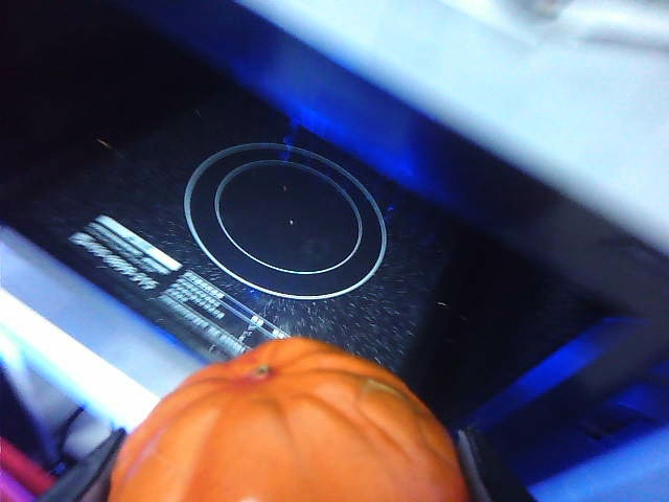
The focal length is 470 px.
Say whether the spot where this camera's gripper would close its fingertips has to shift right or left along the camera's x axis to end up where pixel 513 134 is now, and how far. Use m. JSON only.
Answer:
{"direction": "right", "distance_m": 0.051}

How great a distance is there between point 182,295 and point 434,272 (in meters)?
0.194

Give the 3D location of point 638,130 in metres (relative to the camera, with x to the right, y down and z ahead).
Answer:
(0.087, -0.035, 0.140)

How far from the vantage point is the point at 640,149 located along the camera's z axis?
132mm

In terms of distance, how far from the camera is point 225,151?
1.295ft

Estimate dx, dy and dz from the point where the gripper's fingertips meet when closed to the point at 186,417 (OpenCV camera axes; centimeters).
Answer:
(-1.7, -0.9, -1.7)

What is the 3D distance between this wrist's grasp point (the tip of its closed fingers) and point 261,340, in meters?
0.207

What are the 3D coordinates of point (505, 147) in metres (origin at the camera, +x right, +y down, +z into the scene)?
(0.041, -0.025, 0.119)

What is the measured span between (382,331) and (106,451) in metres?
0.254

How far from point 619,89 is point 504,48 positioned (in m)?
0.044

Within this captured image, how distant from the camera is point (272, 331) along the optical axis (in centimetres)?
30.3

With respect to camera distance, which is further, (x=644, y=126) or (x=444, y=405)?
(x=444, y=405)

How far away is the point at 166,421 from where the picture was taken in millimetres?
82

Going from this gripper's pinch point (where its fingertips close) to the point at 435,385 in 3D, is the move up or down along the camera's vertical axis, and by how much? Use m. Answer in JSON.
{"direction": "down", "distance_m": 0.047}

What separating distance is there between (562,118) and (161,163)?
0.306m

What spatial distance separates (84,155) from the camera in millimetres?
339

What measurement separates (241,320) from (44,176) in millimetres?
164

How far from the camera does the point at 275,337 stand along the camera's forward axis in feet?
0.989

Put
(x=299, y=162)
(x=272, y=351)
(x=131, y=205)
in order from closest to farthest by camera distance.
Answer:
1. (x=272, y=351)
2. (x=131, y=205)
3. (x=299, y=162)

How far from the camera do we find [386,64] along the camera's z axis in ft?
0.392

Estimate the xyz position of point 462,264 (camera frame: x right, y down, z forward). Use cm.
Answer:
(10.2, 1.2, 39.9)

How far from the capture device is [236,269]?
0.325 m

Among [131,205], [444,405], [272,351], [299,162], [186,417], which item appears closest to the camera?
[186,417]

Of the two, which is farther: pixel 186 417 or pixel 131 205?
pixel 131 205

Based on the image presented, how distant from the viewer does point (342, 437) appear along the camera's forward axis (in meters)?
0.075

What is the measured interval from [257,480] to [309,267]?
279mm
